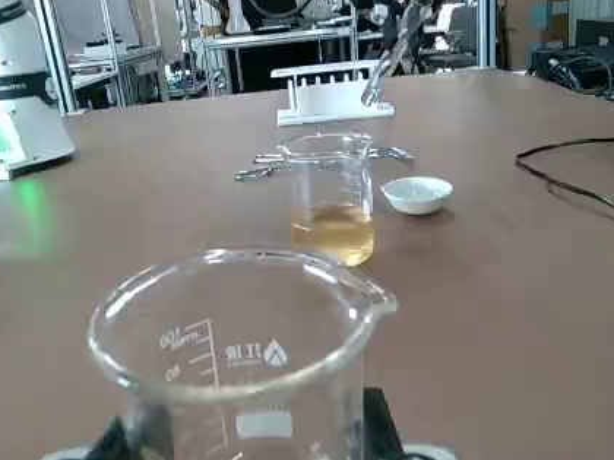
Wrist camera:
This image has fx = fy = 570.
Would you say pixel (601, 361) lies more than 0.2 m from where the camera is? (Y/N)
=> Y
Which has the larger depth value, pixel (274, 276) or pixel (448, 437)?
=> pixel (448, 437)
how far apart pixel (448, 437) and pixel (601, 361)
=> 0.11 m
